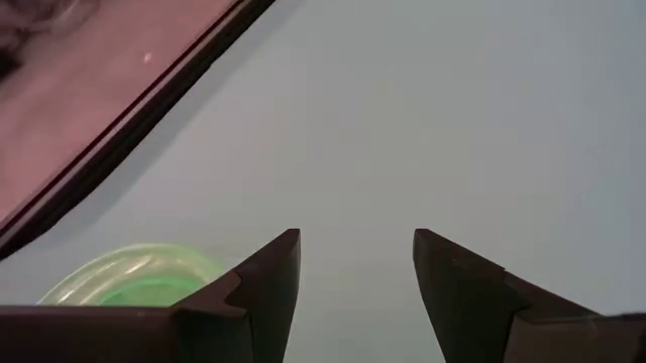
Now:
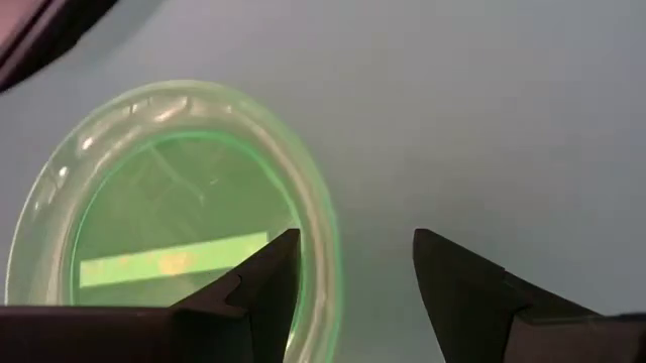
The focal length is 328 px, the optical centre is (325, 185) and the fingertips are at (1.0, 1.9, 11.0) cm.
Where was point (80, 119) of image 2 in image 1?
[64, 277]
